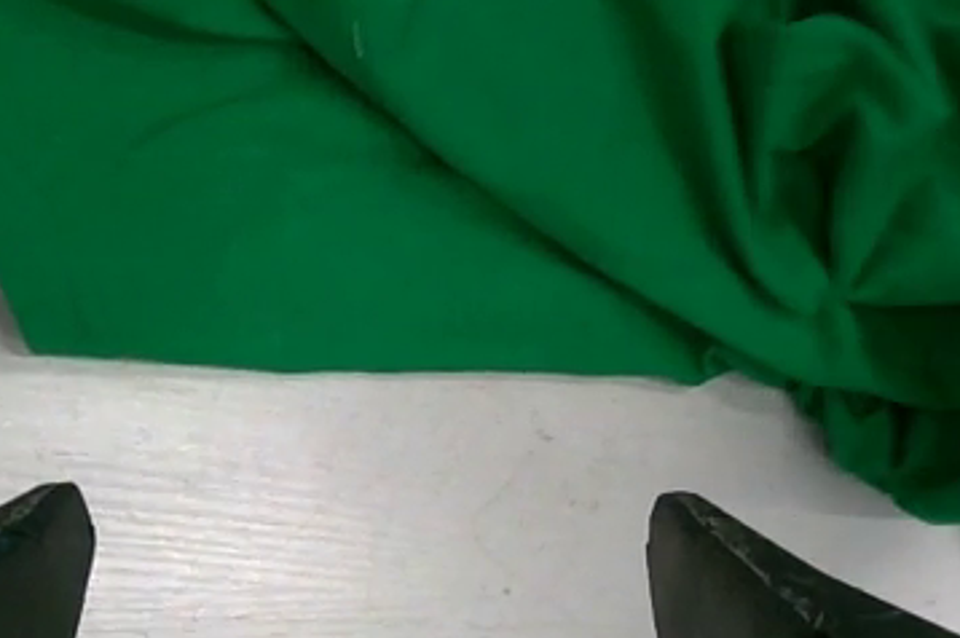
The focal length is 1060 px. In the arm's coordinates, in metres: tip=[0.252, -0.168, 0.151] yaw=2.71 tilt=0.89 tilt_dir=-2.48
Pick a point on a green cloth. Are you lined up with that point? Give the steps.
Green cloth: at (274, 79)
Spot straight below the gripper: (114, 402)
Offset right in the picture ≈ 0.042 m
Offset up in the picture ≈ 0.082 m
Picture right, in the arm's axes = (cos(yaw), sin(yaw)) = (cos(2.71), sin(2.71)) = (-0.908, 0.418)
Picture up, in the arm's axes = (-sin(yaw), cos(yaw)) = (-0.418, -0.908)
Move = offset right · picture right + offset up · picture up = 0.042 · (-0.908, 0.418) + 0.082 · (-0.418, -0.908) = (-0.072, -0.057) m
Target = tip + move = (0.252, -0.168) + (-0.072, -0.057) = (0.180, -0.225) m
Length of the move = √((-0.072)² + (-0.057)²) = 0.092 m
Lined up (within 0.02 m)? 0.092 ≥ 0.02, so no
